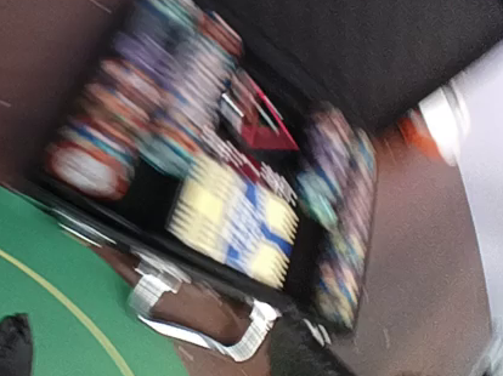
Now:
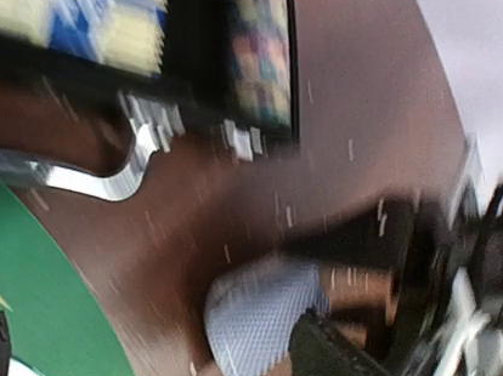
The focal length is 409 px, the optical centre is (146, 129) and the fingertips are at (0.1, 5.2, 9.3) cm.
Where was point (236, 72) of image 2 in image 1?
[319, 288]
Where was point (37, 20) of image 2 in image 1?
[217, 244]
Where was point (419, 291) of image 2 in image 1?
out of view
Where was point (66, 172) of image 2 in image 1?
[209, 340]
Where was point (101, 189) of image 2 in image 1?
[228, 354]
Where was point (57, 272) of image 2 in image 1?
out of view
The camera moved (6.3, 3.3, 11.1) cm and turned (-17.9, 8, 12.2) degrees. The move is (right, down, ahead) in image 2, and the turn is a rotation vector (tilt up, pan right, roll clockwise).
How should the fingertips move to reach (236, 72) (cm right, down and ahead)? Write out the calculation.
Match in image 1: (319, 288)
Lens distortion: too large to triangulate
Depth ≈ 22.3 cm
Right of the camera = (x − centre x) × depth ÷ focal length = (236 − 146) × 22.3 ÷ 409 = 4.9 cm
Down from the camera = (y − centre y) × depth ÷ focal length = (72 − 129) × 22.3 ÷ 409 = -3.1 cm
From the fingertips = (right, down, depth) − fingertips = (4.9, -3.1, 22.3) − (0.1, 5.2, 9.3) = (4.8, -8.3, 13.0) cm
Between the fingers? no
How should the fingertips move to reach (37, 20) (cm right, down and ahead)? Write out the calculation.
Match in image 1: (217, 244)
Lens distortion: too large to triangulate
Depth ≈ 16.9 cm
Right of the camera ≈ -4.8 cm
Down from the camera ≈ -4.8 cm
From the fingertips = (right, down, depth) − fingertips = (-4.8, -4.8, 16.9) − (0.1, 5.2, 9.3) = (-4.9, -10.0, 7.6) cm
Between the fingers? no
